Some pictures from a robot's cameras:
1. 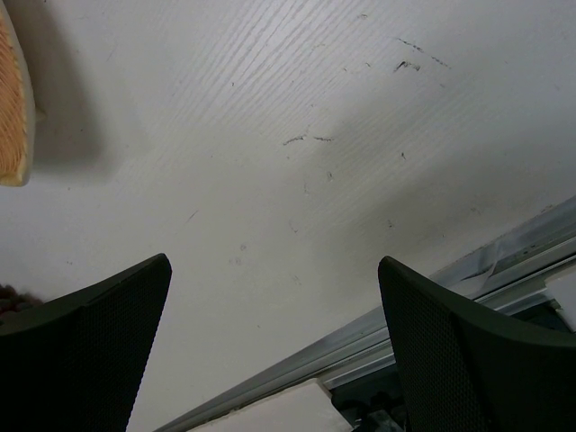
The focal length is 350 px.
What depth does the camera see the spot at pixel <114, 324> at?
10.2 centimeters

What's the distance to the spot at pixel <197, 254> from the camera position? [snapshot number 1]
31.6 centimeters

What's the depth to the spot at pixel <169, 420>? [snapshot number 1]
43.1 centimeters

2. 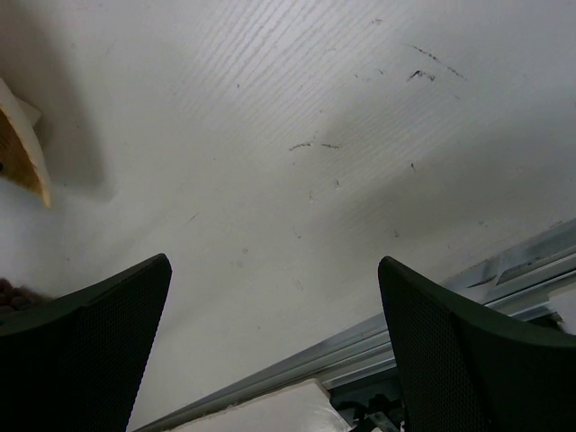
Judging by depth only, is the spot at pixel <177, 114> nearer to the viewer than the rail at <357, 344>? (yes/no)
yes

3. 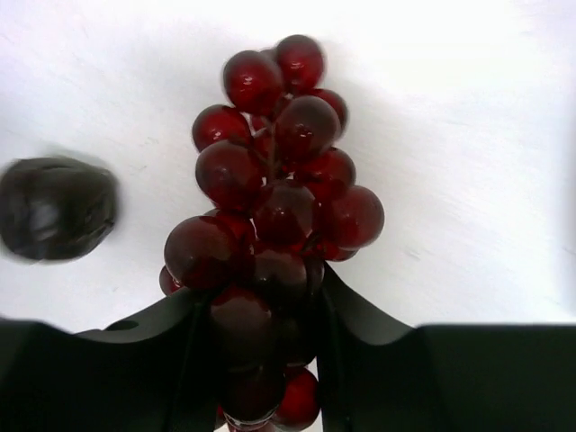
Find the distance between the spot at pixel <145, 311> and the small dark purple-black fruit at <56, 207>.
14.0 centimeters

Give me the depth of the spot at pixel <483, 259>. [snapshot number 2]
23.7 centimeters

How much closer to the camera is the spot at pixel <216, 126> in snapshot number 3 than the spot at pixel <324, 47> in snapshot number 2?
8.2 centimeters

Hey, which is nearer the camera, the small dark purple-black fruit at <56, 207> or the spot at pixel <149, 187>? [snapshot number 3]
the small dark purple-black fruit at <56, 207>

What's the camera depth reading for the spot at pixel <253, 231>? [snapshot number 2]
28.2 centimeters

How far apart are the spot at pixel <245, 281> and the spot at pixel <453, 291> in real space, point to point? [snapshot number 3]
18.6 centimeters

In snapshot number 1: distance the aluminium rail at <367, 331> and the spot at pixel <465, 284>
8.9 centimeters

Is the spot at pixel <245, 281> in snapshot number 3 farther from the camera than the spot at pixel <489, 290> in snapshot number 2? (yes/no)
no

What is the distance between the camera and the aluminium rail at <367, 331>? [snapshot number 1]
30.0 centimeters

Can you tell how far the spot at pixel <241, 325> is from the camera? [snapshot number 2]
33.1 centimeters

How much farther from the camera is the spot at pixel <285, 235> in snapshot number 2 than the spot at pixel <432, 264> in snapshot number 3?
4.6 centimeters

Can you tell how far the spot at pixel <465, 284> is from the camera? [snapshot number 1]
26.2 centimeters

